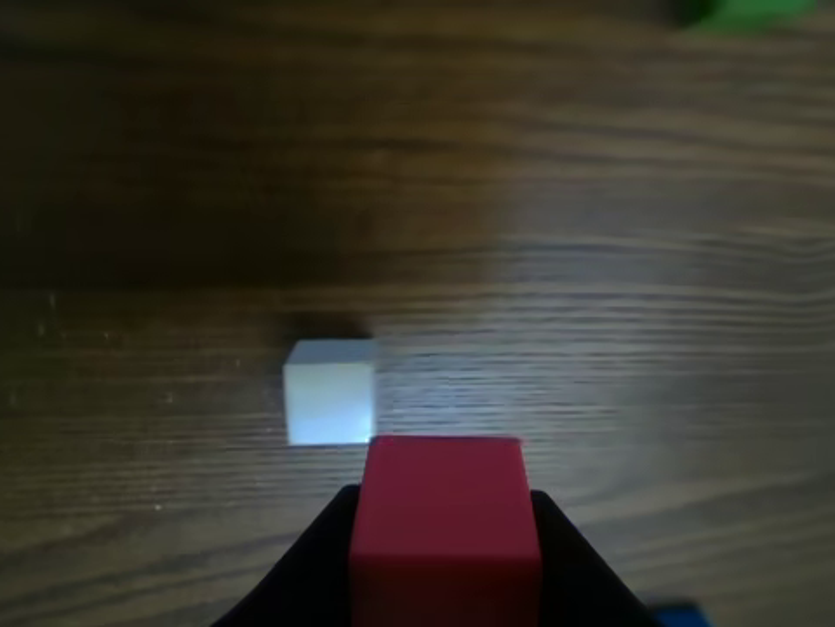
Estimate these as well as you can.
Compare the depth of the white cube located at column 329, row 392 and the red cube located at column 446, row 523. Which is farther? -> Between the red cube located at column 446, row 523 and the white cube located at column 329, row 392, the one that lies farther from the camera is the white cube.
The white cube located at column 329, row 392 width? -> From the image, the width of the white cube located at column 329, row 392 is estimated at 26 millimeters.
